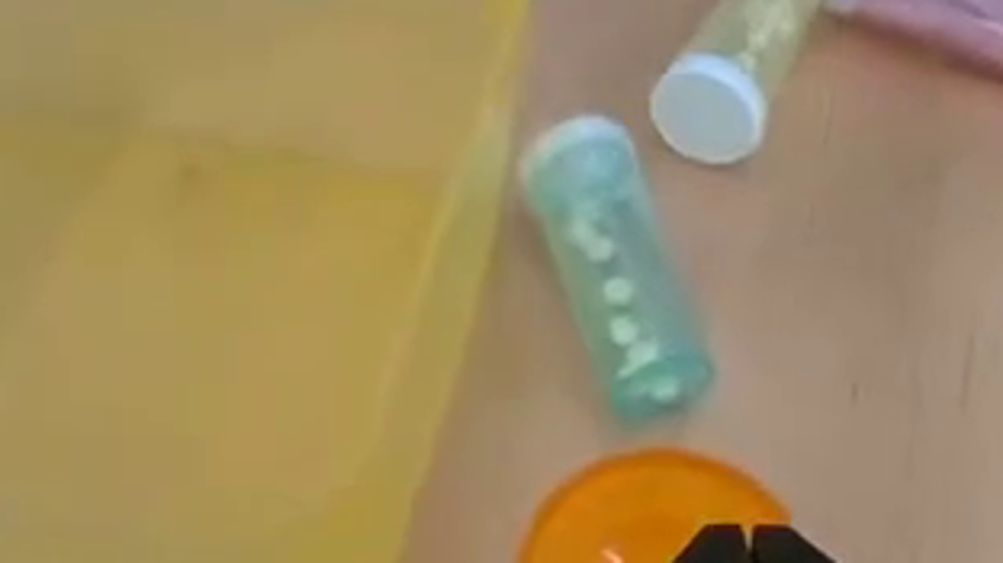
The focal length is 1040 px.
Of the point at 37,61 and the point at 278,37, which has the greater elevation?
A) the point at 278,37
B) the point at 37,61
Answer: A)
